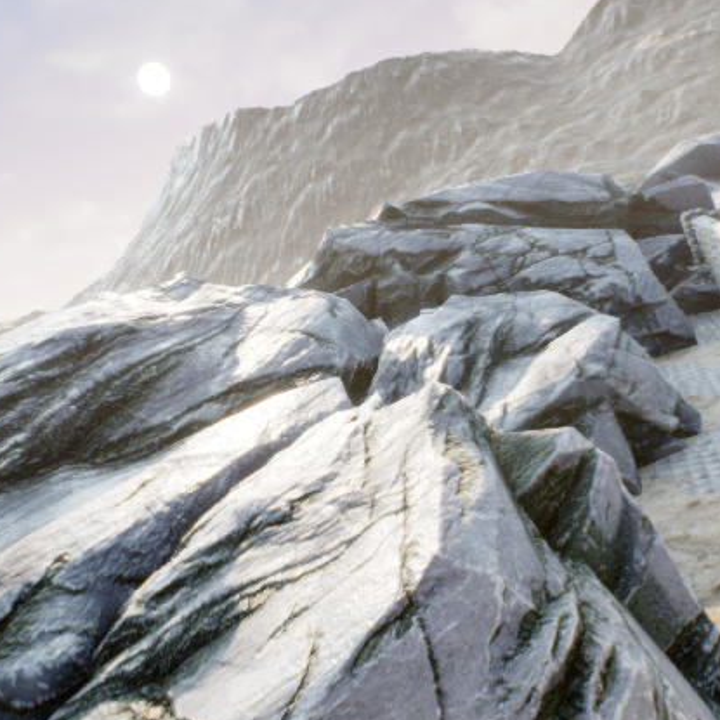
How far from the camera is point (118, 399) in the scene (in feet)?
40.9

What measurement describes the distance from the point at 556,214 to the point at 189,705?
20613 mm

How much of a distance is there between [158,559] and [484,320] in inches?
379

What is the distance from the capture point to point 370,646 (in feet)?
12.8

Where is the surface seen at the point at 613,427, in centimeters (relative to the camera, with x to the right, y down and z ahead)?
(444, 111, 1026)

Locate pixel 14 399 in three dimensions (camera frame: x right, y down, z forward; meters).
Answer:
(-7.51, 0.81, 11.96)

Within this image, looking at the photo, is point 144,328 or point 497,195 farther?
point 497,195

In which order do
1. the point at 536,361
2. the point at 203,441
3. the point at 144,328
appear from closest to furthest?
1. the point at 203,441
2. the point at 536,361
3. the point at 144,328

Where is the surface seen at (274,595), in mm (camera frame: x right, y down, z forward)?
(-759, 2013, 5153)

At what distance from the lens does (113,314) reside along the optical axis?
15597 millimetres

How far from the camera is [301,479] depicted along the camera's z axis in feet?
20.7

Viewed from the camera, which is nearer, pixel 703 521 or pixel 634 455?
pixel 703 521

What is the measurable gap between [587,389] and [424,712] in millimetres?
7909

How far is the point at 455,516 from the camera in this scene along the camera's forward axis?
4.62 meters

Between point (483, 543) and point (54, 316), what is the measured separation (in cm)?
1624

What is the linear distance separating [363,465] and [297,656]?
2157 millimetres

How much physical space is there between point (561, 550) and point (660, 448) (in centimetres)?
629

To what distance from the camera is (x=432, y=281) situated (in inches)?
741

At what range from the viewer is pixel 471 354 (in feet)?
42.3

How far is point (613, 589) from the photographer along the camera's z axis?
229 inches

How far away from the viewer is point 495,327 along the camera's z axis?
44.9 feet

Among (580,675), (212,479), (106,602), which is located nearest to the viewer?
(580,675)

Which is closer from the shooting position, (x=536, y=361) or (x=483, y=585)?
(x=483, y=585)
